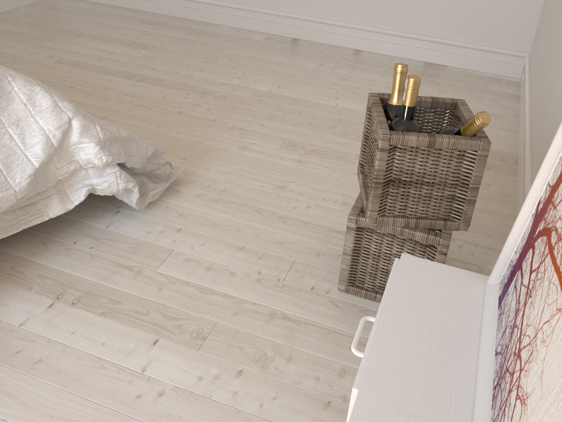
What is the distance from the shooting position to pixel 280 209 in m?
2.07

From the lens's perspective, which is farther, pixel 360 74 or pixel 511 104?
pixel 360 74

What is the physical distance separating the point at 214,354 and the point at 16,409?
1.50 ft

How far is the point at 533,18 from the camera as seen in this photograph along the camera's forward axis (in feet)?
10.5

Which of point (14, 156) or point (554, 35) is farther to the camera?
point (554, 35)

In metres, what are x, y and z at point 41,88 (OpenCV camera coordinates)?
(-0.71, -0.36, 1.71)

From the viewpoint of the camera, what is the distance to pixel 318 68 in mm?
3304

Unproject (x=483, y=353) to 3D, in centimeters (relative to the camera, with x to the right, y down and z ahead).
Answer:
(32, 22, 94)

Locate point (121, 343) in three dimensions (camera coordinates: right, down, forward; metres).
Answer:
(-0.40, 0.33, 1.52)

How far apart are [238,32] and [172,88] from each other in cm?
108

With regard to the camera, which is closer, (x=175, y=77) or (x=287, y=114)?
(x=287, y=114)

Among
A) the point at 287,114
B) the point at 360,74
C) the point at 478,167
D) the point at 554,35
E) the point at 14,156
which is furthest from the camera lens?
the point at 360,74

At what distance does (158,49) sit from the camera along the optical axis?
3.40 metres

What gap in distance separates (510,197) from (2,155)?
69.6 inches

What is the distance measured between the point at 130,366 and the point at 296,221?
77cm

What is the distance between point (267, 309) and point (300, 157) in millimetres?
897

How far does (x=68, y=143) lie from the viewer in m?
1.73

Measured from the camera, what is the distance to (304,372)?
1483mm

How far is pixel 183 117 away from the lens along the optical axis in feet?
8.67

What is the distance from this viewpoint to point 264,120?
2.67 metres

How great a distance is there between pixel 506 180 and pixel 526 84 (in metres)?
0.80

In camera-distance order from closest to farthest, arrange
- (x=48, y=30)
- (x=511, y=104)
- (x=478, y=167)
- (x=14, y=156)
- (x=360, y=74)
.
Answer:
(x=478, y=167) < (x=14, y=156) < (x=511, y=104) < (x=360, y=74) < (x=48, y=30)

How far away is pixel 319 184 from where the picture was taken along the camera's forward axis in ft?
7.31
